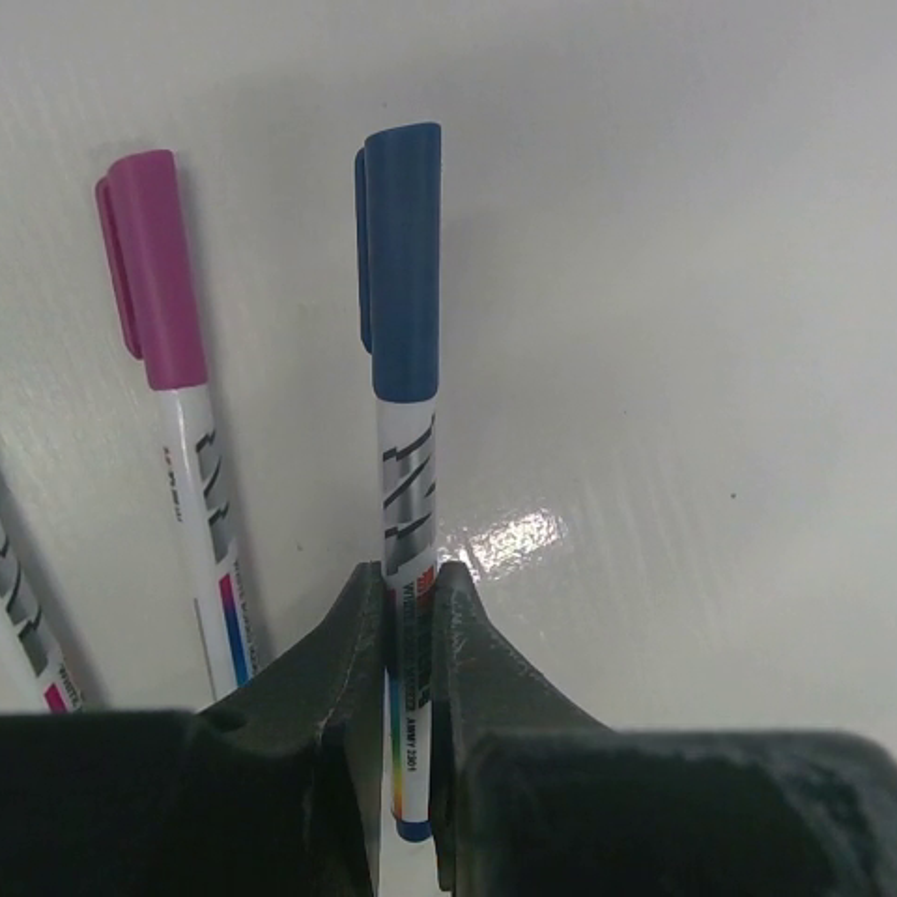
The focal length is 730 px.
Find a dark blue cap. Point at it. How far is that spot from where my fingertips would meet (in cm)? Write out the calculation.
Where the fingertips would meet: pixel (415, 577), depth ≈ 14.8 cm
Dark blue cap: pixel (398, 163), depth ≈ 10.3 cm
Ahead = object depth - fingertip depth = 10.3 - 14.8 = -4.5 cm
Right of the fingertips ≈ 0.0 cm
Down from the fingertips ≈ -6.6 cm
Total distance = √(ahead² + right² + down²) = √((-4.5)² + 0.0² + (-6.6)²) = 8.0 cm
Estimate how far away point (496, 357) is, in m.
0.162
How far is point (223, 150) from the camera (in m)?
0.137
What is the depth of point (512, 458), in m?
0.167
